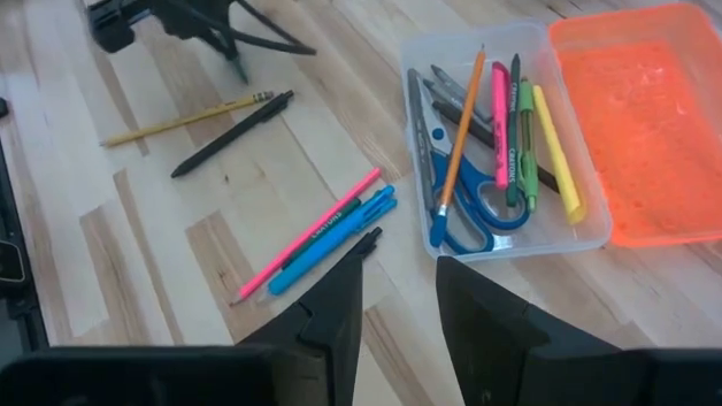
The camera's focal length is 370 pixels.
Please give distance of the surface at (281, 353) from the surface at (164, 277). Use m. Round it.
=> 0.34 m
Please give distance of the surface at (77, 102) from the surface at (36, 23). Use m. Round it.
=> 0.17 m
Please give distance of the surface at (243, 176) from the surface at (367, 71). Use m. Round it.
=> 0.16 m
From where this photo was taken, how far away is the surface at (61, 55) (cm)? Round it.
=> 46 cm
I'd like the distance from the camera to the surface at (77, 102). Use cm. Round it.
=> 42 cm
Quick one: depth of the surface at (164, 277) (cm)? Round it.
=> 33 cm
